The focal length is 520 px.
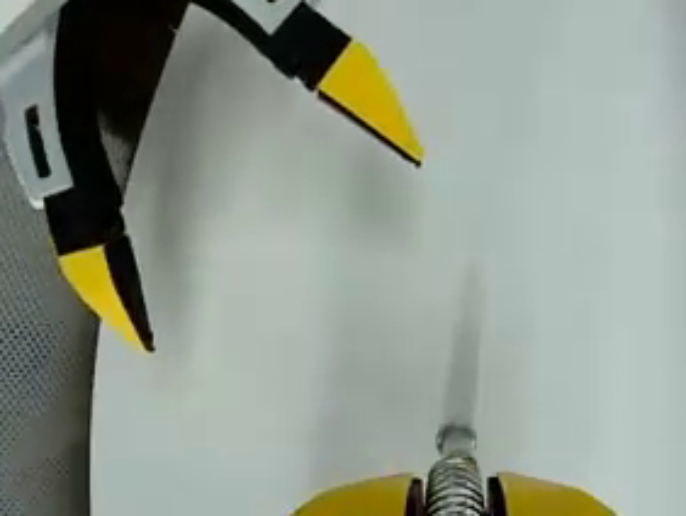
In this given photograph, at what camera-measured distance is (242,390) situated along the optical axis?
22.8 centimetres

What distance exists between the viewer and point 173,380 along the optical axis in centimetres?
23.6

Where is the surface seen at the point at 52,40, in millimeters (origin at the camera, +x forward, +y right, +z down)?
(144, -102, -71)

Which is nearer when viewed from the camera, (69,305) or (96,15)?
(96,15)

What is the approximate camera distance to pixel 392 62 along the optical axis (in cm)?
25.1

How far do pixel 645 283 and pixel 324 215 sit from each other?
152mm

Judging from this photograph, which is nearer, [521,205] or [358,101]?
[358,101]

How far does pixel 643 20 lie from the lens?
232 millimetres

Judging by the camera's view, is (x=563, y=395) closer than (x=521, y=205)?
Yes

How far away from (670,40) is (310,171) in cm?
21.2

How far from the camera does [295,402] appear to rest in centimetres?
22.3

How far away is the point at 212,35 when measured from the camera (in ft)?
0.907

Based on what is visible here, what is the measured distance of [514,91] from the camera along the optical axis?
235 millimetres

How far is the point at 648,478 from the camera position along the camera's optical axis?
18.5cm

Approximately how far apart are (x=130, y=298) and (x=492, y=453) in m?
0.159

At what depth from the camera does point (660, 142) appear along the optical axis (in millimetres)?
216

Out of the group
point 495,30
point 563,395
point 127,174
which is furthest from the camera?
point 127,174

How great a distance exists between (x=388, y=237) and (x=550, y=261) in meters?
0.074

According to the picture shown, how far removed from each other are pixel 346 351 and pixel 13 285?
0.179 m

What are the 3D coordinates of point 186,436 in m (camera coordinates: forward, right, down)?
(0.229, -0.077, 0.084)

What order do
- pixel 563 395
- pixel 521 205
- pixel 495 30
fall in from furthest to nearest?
pixel 495 30
pixel 521 205
pixel 563 395

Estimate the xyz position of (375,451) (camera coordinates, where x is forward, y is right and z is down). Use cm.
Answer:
(21.2, 1.2, 8.3)

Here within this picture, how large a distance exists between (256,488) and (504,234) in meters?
0.162
